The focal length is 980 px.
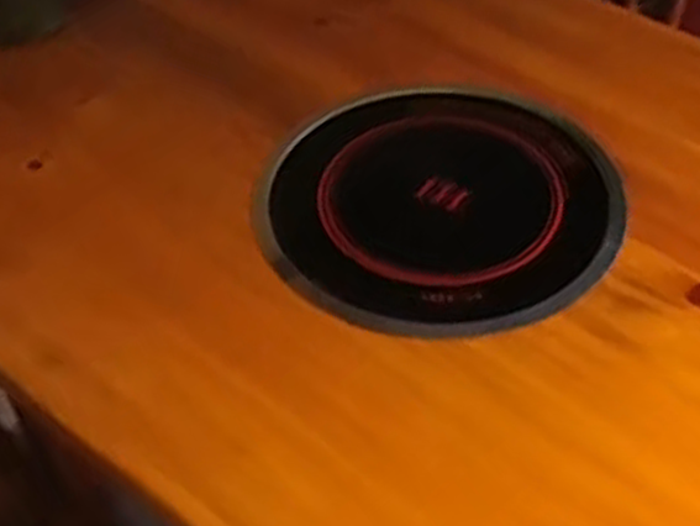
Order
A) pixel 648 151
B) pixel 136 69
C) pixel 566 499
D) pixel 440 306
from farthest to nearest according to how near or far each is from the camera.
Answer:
pixel 136 69
pixel 648 151
pixel 440 306
pixel 566 499

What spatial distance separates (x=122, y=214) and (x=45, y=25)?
1.024 ft

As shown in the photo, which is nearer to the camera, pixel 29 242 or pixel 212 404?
pixel 212 404

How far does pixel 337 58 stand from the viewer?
0.96 m

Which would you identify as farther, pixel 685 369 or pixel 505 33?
pixel 505 33

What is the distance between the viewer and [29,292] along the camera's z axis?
2.527ft

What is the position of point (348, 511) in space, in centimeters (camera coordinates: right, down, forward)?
(-0.1, 16.3, 63.7)

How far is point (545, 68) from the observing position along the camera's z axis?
98.0 cm

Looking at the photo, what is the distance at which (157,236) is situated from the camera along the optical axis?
832 millimetres

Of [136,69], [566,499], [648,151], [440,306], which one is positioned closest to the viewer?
[566,499]

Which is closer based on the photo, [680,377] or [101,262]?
[680,377]

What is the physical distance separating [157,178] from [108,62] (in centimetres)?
19.0

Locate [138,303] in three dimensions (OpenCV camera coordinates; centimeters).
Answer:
(-16.4, 3.2, 77.2)

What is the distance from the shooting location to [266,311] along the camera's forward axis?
0.76 m

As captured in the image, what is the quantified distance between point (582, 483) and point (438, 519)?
10.0 centimetres

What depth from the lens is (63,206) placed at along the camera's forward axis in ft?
2.80

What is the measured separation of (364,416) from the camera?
27.20 inches

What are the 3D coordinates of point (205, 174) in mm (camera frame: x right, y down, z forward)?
(-127, -78, 880)

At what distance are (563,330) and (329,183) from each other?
24.5cm

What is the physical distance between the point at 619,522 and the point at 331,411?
0.21 metres

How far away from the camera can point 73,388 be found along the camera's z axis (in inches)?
27.41

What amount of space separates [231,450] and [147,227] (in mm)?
246

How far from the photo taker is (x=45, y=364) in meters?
0.71
